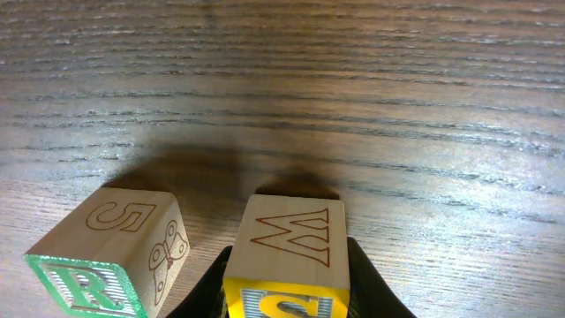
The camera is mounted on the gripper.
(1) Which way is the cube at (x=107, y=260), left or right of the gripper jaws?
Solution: left
